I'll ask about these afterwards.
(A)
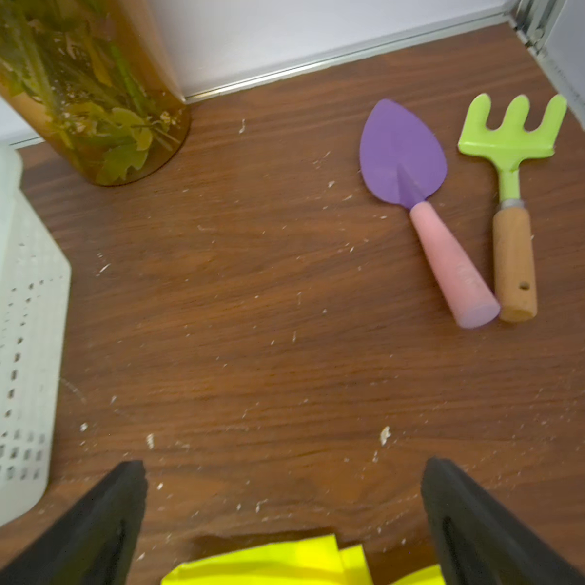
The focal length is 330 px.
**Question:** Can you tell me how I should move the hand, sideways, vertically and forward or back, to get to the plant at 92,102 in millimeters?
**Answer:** left 156 millimeters, up 100 millimeters and forward 261 millimeters

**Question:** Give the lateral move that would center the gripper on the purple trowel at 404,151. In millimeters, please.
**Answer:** right 120 millimeters

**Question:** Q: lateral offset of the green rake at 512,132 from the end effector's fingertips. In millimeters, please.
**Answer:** right 197 millimeters

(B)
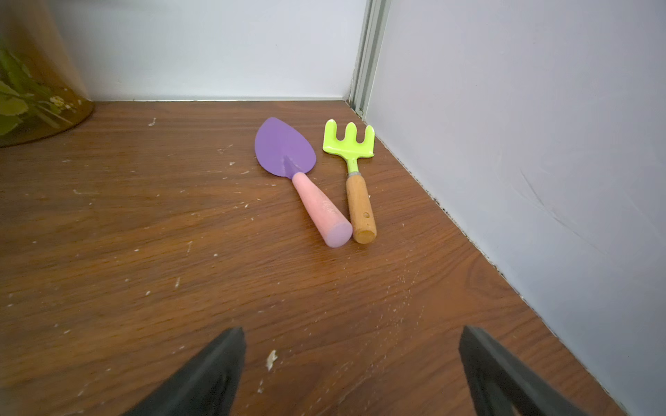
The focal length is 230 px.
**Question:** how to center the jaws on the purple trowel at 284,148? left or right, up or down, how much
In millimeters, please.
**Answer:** left 80 millimeters and up 16 millimeters

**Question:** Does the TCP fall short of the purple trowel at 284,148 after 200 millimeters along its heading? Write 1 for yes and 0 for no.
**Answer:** 1

